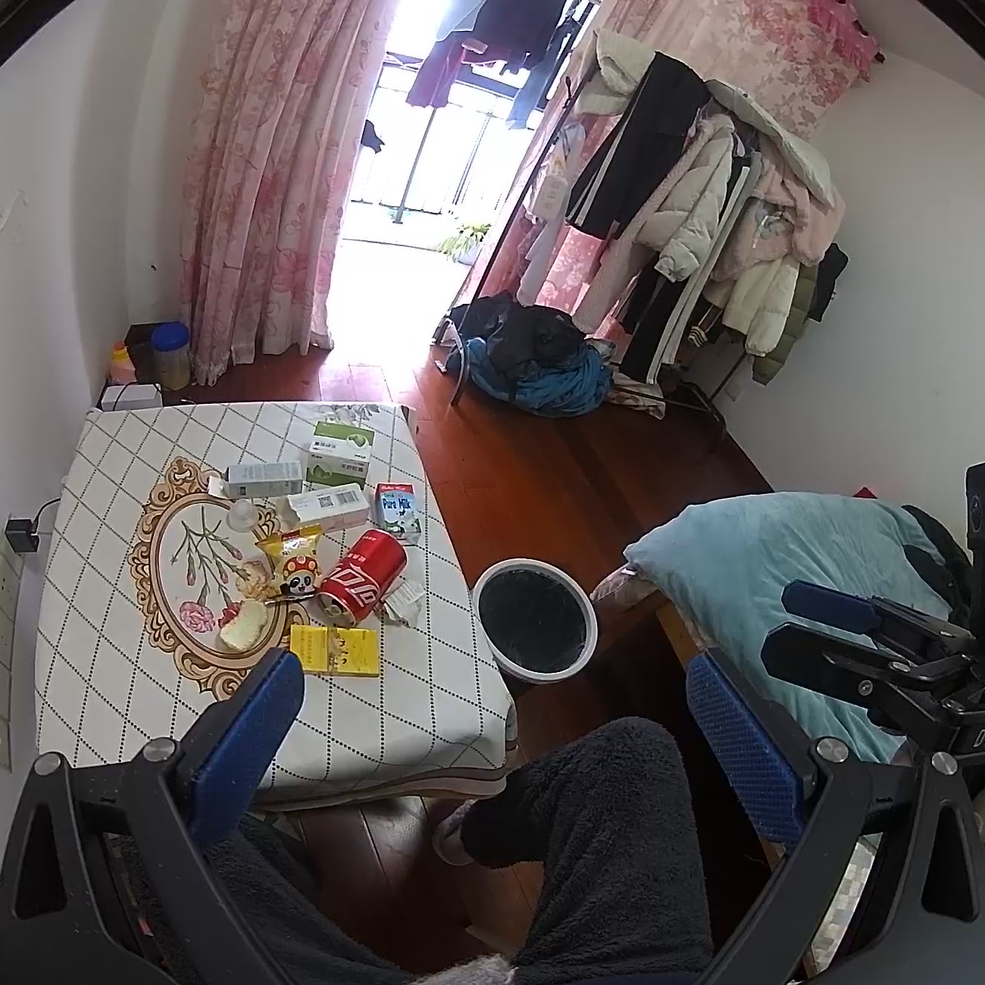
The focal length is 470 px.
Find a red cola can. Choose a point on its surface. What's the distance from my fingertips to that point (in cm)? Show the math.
Where the fingertips would meet: at (494, 636), depth ≈ 13.1 cm
Red cola can: at (363, 578), depth ≈ 48.6 cm
Forward = object depth − fingertip depth = 48.6 − 13.1 = 35.5 cm
Right of the fingertips ≈ -14.2 cm
Down from the fingertips ≈ 3.4 cm
Straight-line distance = √(forward² + right² + down²) = √(35.5² + (-14.2)² + 3.4²) = 38.4 cm
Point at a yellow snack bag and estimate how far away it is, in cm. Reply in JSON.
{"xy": [295, 565], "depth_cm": 48.2}
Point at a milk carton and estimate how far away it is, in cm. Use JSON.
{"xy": [399, 510], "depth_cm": 60.4}
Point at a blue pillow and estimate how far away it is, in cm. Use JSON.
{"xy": [778, 576], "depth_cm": 69.0}
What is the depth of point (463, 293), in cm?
160.7
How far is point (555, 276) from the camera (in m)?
1.647
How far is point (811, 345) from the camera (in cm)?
167.3
